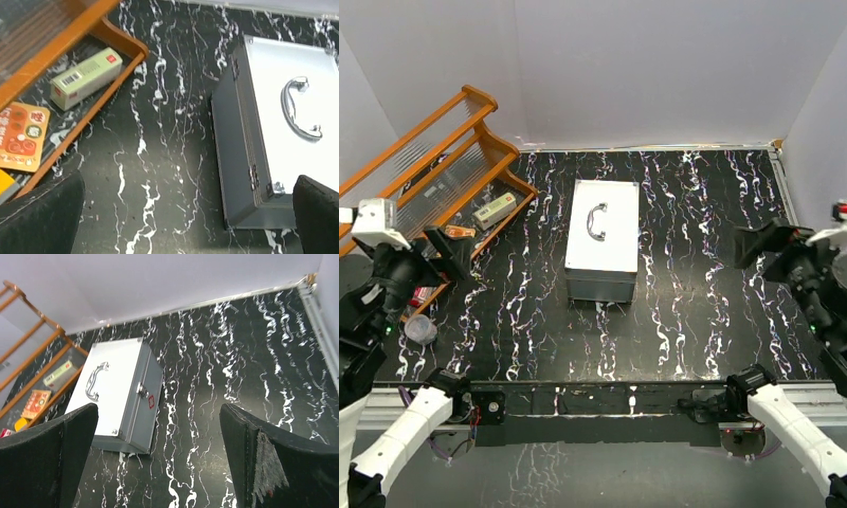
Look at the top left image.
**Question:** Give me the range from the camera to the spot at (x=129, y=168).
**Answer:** About 54.8 centimeters.

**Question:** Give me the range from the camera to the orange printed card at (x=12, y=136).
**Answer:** About 51.3 centimeters.

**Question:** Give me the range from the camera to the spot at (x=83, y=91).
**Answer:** About 55.5 centimeters.

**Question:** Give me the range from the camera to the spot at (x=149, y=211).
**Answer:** About 52.0 centimeters.

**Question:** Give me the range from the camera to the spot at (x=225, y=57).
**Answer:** About 71.7 centimeters.

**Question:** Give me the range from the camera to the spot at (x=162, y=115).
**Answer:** About 61.1 centimeters.

